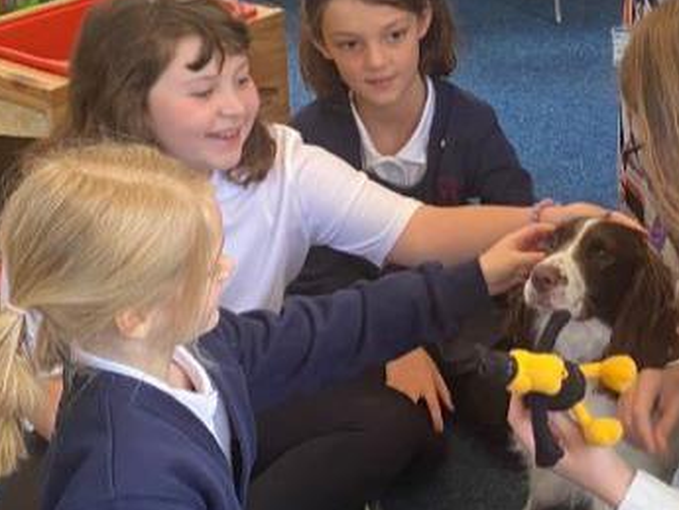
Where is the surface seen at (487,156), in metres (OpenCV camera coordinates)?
(0.24, -0.16, 2.35)

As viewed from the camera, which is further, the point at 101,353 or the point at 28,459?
the point at 28,459

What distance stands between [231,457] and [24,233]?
1.11ft

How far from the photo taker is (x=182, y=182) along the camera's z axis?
1.37 m

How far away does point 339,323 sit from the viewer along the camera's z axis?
1735 mm

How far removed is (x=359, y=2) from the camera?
216cm

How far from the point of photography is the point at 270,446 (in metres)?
2.10

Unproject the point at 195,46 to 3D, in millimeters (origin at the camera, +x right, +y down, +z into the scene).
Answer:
(-191, -283, 1964)

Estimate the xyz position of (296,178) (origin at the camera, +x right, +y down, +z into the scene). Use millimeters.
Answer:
(-61, -111, 2090)

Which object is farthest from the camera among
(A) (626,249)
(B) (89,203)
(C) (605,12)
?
(C) (605,12)

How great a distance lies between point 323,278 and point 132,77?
0.48 m

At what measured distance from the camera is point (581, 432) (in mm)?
1434

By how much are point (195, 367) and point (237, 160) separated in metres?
0.62

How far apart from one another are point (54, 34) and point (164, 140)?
1094mm

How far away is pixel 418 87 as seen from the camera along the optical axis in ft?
7.60

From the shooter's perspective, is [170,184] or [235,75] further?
[235,75]

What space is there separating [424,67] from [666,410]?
0.85 meters

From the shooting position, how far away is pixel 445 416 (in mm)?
2384

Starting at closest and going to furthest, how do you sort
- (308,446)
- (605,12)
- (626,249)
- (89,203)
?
(89,203), (626,249), (308,446), (605,12)

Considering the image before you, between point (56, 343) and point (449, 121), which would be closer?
point (56, 343)

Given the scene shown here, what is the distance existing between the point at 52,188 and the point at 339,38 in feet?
3.09

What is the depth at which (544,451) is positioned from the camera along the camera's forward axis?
142 centimetres

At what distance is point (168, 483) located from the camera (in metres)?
1.29
